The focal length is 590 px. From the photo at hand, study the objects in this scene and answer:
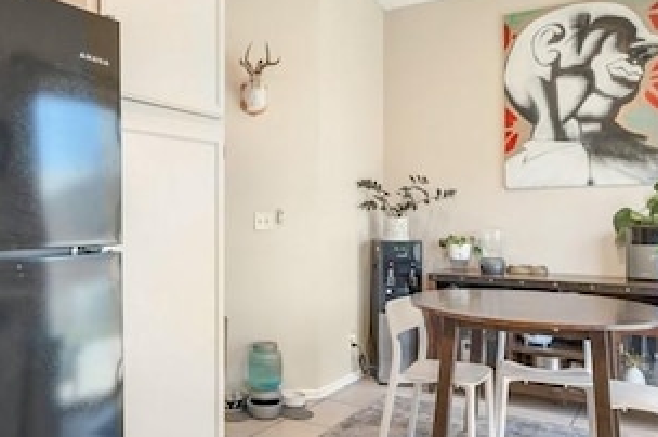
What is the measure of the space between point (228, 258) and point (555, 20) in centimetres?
280

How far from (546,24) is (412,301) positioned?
8.20 ft

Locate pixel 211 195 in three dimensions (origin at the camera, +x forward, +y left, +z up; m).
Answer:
(2.09, 0.44, 0.08)

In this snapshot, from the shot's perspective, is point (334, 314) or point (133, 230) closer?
point (133, 230)

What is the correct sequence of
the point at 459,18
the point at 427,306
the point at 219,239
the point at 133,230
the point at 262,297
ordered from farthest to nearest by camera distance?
the point at 459,18 → the point at 262,297 → the point at 427,306 → the point at 219,239 → the point at 133,230

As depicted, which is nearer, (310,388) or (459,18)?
(310,388)

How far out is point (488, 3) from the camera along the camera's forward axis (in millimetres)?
4553

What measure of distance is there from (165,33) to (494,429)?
239cm

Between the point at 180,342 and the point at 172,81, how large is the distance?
889 millimetres

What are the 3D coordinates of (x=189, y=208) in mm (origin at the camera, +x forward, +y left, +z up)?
(1991, 496, 33)

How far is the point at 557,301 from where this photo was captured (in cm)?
302

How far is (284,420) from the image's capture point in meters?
3.53

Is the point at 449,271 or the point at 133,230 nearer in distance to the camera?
the point at 133,230

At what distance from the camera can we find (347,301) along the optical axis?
437cm

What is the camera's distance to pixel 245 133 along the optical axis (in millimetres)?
3863

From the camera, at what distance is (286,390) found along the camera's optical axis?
3853 mm

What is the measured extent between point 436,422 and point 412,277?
6.05 feet

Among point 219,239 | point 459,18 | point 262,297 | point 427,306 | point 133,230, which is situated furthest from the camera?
point 459,18

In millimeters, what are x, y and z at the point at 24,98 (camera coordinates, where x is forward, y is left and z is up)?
(1158, 642, 252)

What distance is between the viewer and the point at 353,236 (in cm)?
450

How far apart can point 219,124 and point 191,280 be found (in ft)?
1.91

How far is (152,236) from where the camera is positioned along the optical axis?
6.03 feet

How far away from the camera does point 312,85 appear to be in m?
3.94
